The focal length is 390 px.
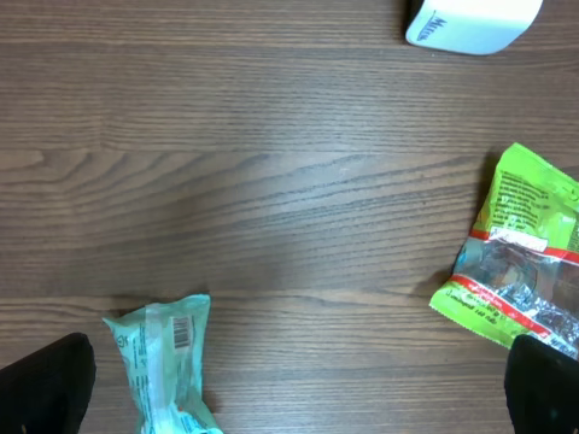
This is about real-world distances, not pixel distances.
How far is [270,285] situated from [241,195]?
0.082 metres

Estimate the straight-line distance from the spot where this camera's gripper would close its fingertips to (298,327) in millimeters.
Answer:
262

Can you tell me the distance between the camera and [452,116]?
350 mm

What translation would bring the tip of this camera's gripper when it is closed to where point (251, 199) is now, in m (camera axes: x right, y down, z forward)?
(-0.033, -0.049, 0.246)

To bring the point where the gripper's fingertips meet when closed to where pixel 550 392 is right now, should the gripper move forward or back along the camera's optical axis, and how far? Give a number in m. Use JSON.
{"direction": "back", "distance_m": 0.022}

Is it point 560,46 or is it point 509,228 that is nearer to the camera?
point 509,228

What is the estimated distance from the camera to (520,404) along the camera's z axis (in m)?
0.083

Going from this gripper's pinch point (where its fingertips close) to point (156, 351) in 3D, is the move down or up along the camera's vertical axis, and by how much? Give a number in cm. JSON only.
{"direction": "down", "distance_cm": 7.0}

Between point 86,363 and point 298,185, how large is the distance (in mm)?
264

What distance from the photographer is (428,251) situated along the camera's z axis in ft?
1.162

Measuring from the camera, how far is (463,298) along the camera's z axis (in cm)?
32.1

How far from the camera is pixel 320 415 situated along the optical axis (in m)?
0.354

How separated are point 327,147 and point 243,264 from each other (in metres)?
0.126

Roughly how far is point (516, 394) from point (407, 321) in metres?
0.283

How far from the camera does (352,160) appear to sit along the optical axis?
34.6 centimetres

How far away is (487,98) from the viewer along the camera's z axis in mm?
352

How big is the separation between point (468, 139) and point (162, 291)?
30.4cm

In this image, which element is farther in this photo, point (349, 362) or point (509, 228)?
point (349, 362)

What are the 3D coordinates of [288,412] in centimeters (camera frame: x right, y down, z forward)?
(0.0, 17.7, 35.2)

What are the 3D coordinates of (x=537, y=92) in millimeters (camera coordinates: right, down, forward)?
(229, -115, 355)

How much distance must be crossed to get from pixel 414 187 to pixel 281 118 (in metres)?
0.133

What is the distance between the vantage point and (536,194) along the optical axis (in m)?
0.332

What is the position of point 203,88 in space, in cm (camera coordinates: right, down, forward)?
(-7.3, -10.9, 33.4)

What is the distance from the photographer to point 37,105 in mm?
325
